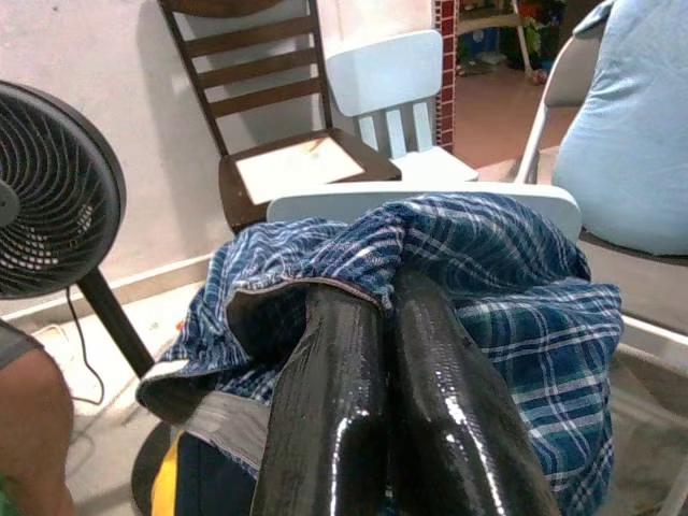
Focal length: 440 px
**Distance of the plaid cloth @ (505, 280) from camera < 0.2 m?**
Yes.

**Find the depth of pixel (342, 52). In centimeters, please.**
The camera is 121.4 cm from pixel (342, 52).

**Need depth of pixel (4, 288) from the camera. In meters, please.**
The depth is 0.532 m.

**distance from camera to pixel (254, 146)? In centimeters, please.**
121.9 cm, roughly.

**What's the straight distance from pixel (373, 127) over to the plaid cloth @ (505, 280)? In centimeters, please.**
Approximately 127.9 cm.

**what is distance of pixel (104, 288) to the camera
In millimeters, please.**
717 mm.

